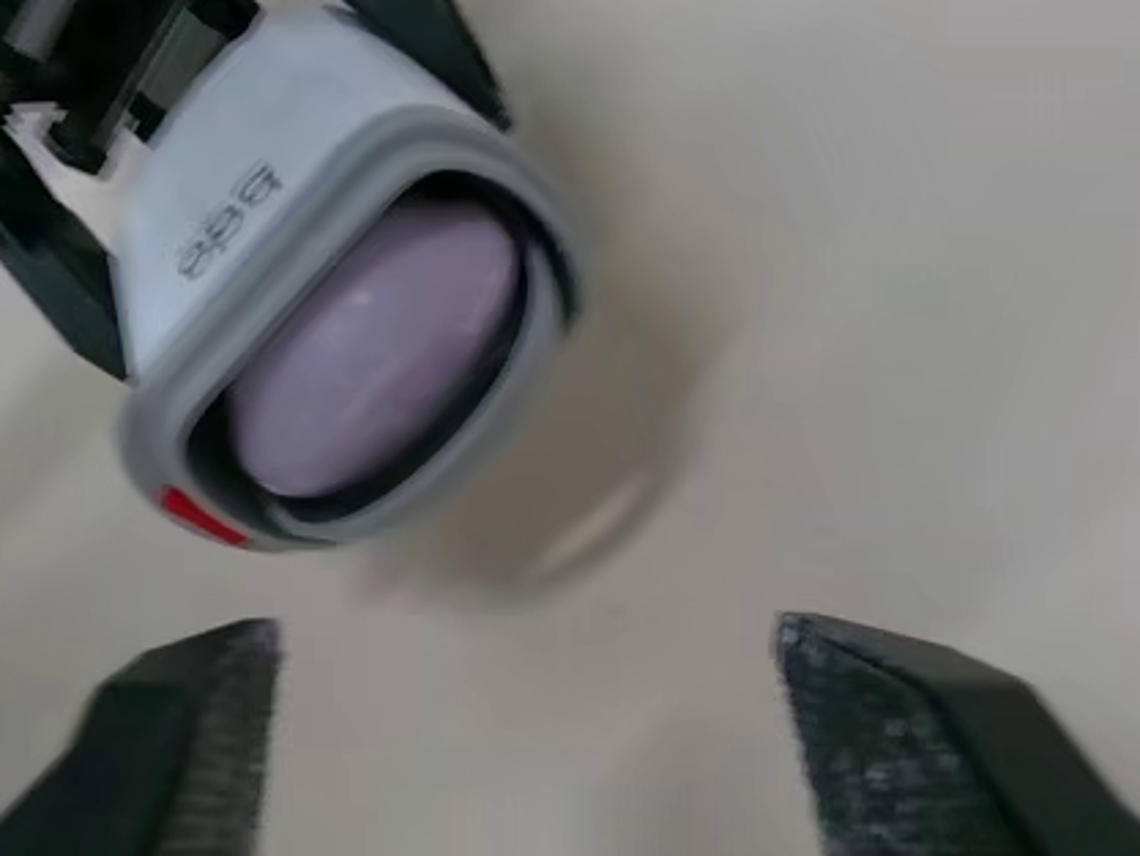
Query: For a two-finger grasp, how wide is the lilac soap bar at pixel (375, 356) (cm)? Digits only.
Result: 2.3
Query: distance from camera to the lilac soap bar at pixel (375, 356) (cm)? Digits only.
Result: 13.5
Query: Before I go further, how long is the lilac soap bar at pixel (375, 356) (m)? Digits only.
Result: 0.047
